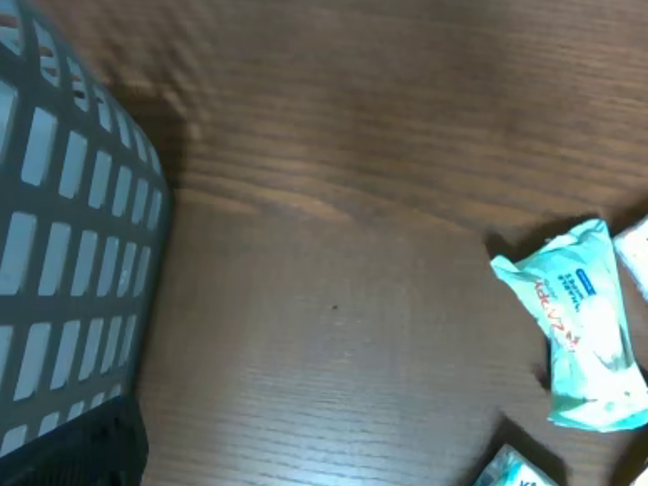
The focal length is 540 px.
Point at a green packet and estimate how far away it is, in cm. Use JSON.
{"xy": [561, 279], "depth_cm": 30.9}
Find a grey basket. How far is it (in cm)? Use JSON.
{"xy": [20, 197], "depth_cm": 16.9}
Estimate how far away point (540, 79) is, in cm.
35.9
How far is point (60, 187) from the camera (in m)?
0.191
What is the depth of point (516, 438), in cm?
33.0
